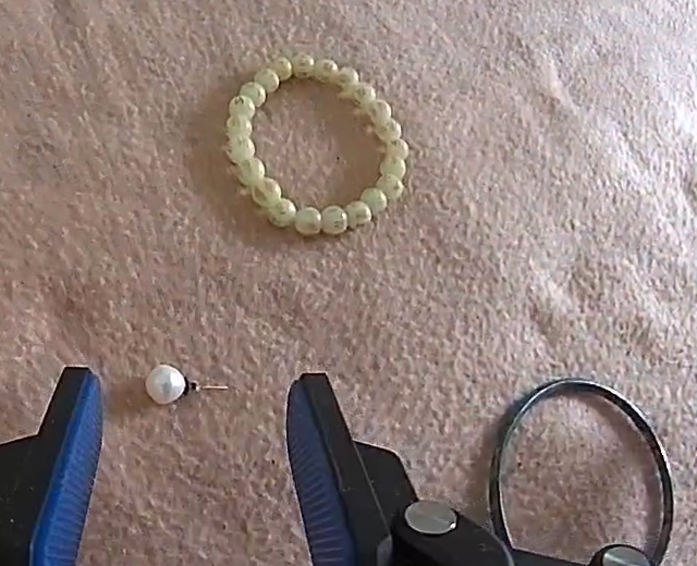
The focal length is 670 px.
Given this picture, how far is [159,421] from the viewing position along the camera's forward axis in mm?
146

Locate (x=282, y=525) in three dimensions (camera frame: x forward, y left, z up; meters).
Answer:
(0.146, 0.013, -0.055)

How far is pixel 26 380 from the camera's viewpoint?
13.8cm

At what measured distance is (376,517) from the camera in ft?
0.280

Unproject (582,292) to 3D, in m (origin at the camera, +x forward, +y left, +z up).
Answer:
(0.214, -0.078, -0.004)

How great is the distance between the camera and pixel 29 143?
0.540ft

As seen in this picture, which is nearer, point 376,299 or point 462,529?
point 462,529

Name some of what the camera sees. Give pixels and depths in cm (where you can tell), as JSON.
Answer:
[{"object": "pale yellow bead bracelet", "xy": [318, 144]}, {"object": "pearl stud earring", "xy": [166, 383], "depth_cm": 14.8}]

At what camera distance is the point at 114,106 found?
0.180 m

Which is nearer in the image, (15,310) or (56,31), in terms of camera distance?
(15,310)

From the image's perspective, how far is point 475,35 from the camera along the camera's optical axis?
10.07 inches

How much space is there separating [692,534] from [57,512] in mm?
195

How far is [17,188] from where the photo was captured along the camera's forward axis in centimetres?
15.8

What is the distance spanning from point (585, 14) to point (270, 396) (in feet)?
0.823

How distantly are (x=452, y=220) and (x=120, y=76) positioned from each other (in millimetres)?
110

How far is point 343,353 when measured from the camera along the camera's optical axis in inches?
6.75

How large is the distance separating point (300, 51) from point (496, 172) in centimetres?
7.7

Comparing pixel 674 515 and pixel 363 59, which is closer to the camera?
pixel 674 515
